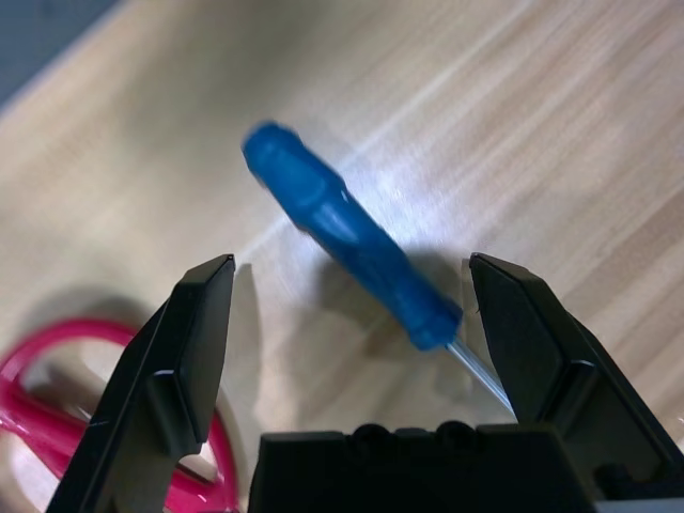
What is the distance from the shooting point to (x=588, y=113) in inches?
5.93

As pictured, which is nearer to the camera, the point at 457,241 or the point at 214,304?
the point at 214,304

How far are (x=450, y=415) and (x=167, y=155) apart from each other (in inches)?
5.51

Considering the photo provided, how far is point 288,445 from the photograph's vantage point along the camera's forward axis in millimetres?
64

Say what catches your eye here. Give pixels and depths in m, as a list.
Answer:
- blue-handled screwdriver (348, 246): 0.138 m

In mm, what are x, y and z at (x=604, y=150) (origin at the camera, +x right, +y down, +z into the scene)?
(94, -39, 150)

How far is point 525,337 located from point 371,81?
10.8 centimetres

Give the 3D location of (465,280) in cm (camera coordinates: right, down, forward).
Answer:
(4.5, 0.8, 15.3)

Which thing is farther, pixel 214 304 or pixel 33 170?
pixel 33 170

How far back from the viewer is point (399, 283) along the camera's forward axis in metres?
0.139

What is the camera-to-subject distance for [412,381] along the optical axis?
0.154 meters

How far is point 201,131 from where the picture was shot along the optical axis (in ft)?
0.503

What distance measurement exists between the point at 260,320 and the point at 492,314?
0.274 ft

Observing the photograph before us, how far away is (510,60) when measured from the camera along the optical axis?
0.153 metres

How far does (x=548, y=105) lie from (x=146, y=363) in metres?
0.152

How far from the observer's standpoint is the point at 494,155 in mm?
152

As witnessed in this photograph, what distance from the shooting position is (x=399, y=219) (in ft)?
0.507
